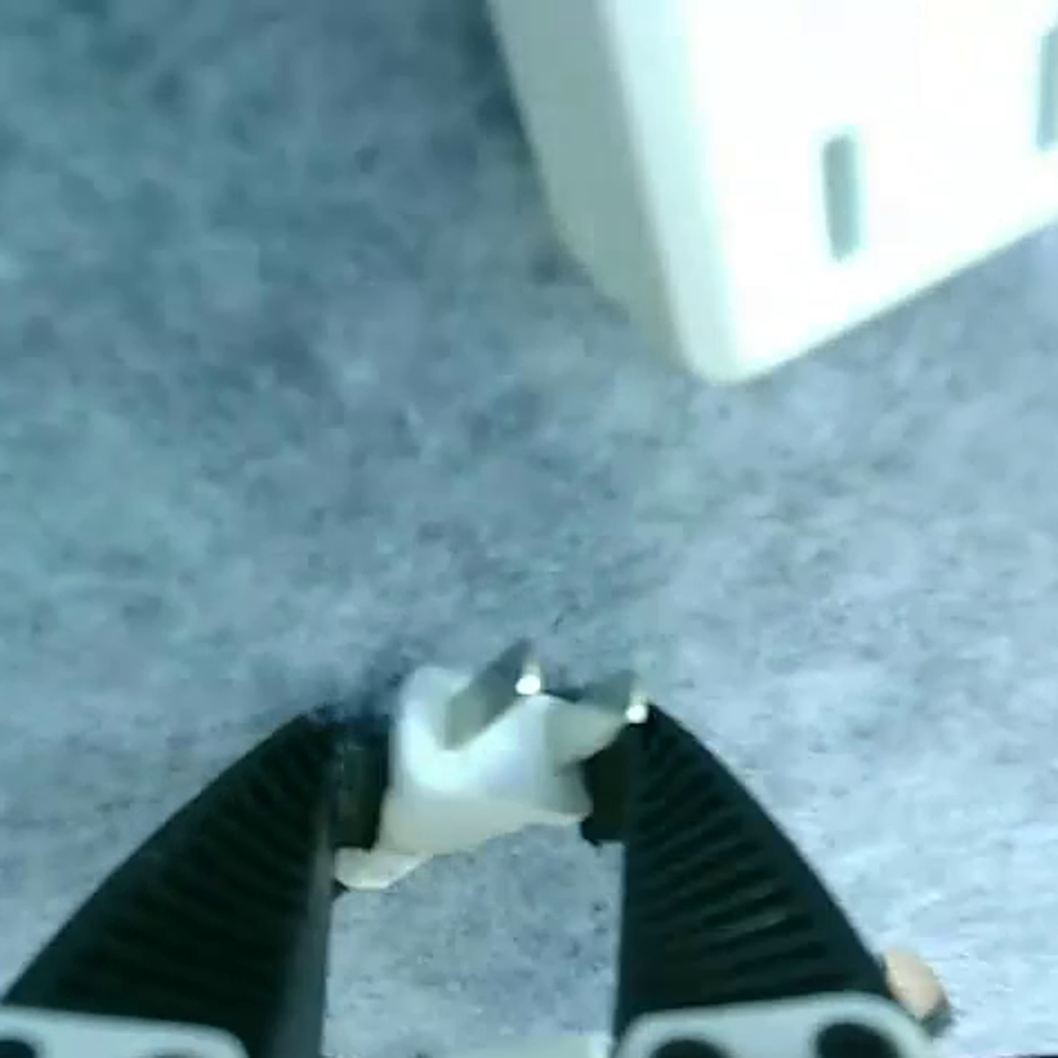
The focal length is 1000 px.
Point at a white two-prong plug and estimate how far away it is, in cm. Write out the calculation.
Pixel: (489, 748)
Endpoints: (451, 670), (506, 833)
Size in the image = √((506 − 451)² + (833 − 670)²) = 172 px
Real size ≈ 2.1 cm
Distance from the camera = focal length × real size ÷ size in the image = 1000 × 2.1 ÷ 172 = 12.2 cm
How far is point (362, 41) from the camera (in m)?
0.069
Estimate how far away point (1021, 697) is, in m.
0.140
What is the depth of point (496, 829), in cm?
12.3
